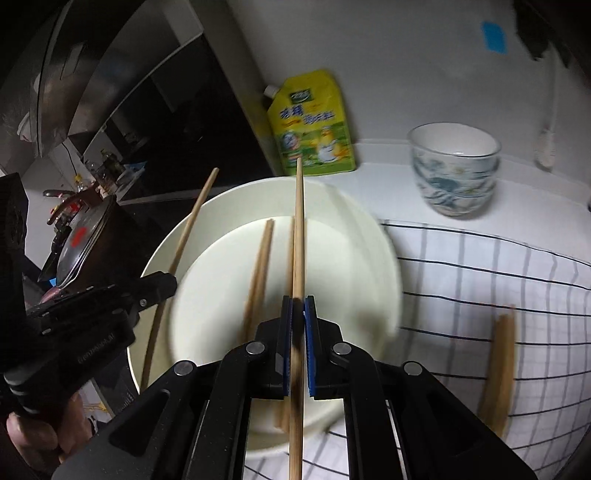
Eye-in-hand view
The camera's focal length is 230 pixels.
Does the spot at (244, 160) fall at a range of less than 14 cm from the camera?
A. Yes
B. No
B
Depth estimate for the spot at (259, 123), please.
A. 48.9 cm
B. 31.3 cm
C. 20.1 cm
B
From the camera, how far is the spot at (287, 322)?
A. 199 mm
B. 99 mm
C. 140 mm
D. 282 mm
B
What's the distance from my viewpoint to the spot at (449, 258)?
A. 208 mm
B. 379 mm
A
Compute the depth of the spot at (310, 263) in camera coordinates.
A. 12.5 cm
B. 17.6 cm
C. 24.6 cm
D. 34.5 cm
C
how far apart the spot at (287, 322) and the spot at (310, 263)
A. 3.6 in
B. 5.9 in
B
